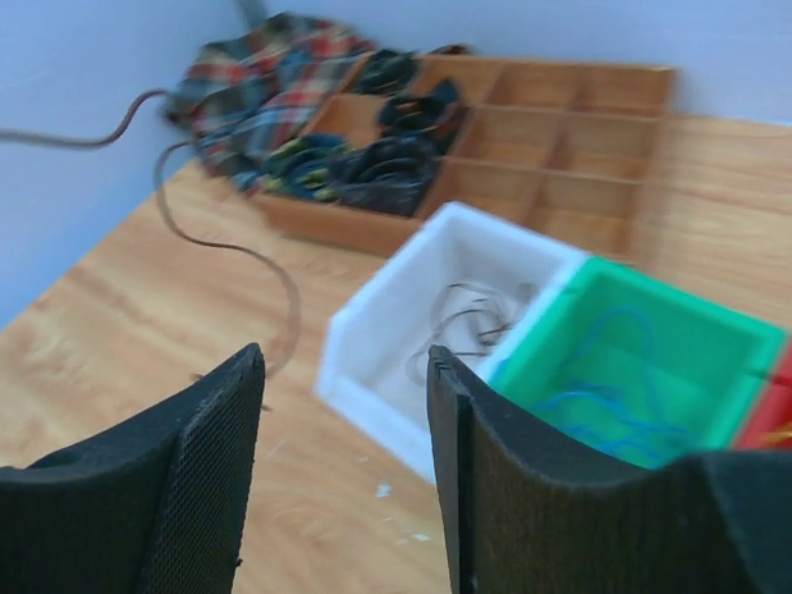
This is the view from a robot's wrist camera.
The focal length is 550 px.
On which side should I place a label so it sits over the wooden compartment tray at pixel 548,163, right or left?
right

Going by the picture, should the wooden compartment tray at pixel 548,163 be shifted left or right to make it less off-centre?
left

